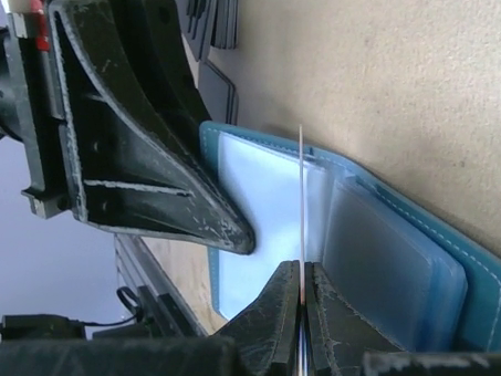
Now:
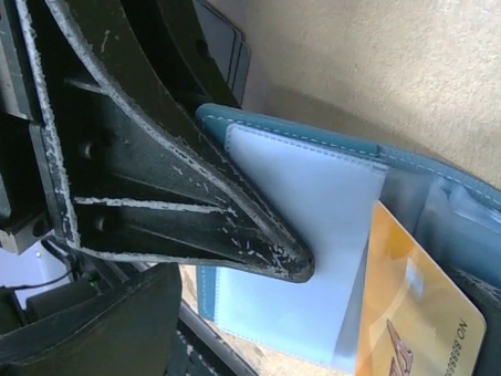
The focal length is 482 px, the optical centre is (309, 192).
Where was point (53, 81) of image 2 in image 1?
[74, 93]
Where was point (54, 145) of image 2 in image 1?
[72, 138]
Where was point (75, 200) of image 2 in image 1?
[85, 182]
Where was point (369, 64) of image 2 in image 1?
[293, 89]
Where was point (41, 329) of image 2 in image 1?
on the gripper
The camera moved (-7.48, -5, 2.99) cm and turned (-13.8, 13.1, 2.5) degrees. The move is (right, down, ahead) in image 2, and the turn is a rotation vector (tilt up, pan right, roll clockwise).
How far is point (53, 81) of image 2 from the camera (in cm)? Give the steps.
Same point in image 1: (74, 93)
Lens distortion: small
With the camera's turn undone = (74, 93) rotated by (13.8, -13.1, -2.5) degrees = (-123, -50)
Parallax in x = -123 - 53 = -176 px
Pixels from centre = -123 - 309 = -432 px
Depth = (focal length × move right - pixels from centre × move ahead) / parallax = (482 × (-7.48) - (-432) × 2.99) / (-176) = (-3605.36 - (-1291.68)) / (-176) = -2313.68 / (-176) = 13.1 cm
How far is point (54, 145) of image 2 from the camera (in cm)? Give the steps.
Same point in image 1: (72, 138)
Lens distortion: small
With the camera's turn undone = (72, 138) rotated by (13.8, -13.1, -2.5) degrees = (-113, 10)
Parallax in x = -113 - 54 = -167 px
Pixels from centre = -113 - 309 = -422 px
Depth = (focal length × move right - pixels from centre × move ahead) / parallax = (482 × (-7.48) - (-422) × 2.99) / (-167) = (-3605.36 - (-1261.78)) / (-167) = -2343.58 / (-167) = 14.0 cm
